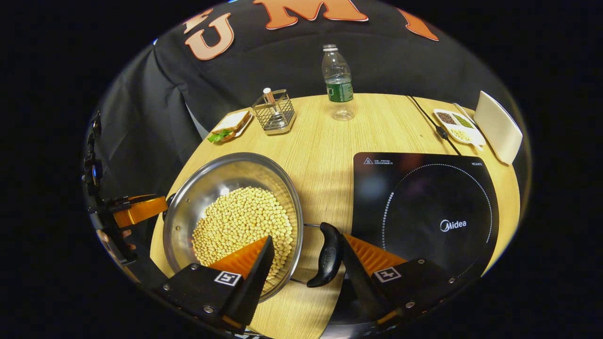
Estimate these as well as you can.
- How far is the bottle at 337,82 from me, looking through this camera in mm?
- 260 millimetres
- Depth estimate for point 398,211, please. [mm]
- 141 millimetres
- Need depth of the pale wooden table at 325,155 from the camera. [mm]
- 284 millimetres
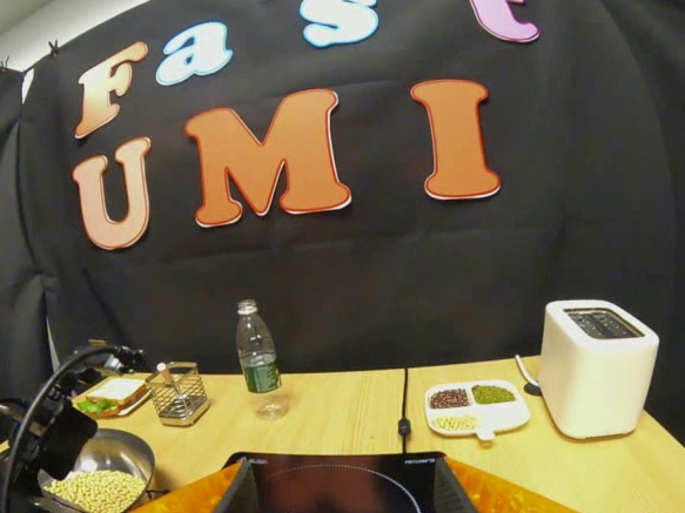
- How far is point 415,287 from me, looking through this camera in mm?
- 671 millimetres
- Depth estimate for point 465,86, please. [mm]
- 593 millimetres
- Need depth of the pot at 106,472 from the camera. [mm]
- 357 millimetres
